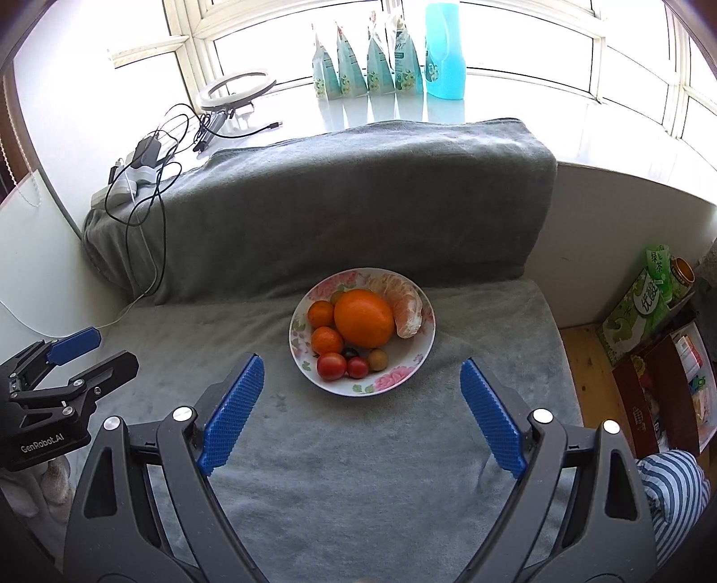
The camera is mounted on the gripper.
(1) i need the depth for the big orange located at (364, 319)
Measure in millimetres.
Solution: Around 300 millimetres
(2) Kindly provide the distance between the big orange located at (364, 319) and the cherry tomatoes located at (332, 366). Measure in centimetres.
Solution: Around 6 centimetres
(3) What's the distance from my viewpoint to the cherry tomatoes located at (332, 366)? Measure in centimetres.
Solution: Around 29 centimetres
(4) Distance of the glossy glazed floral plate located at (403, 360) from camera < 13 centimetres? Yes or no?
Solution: No
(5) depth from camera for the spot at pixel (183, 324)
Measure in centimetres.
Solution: Around 40 centimetres
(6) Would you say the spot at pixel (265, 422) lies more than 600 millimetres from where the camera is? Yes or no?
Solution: No
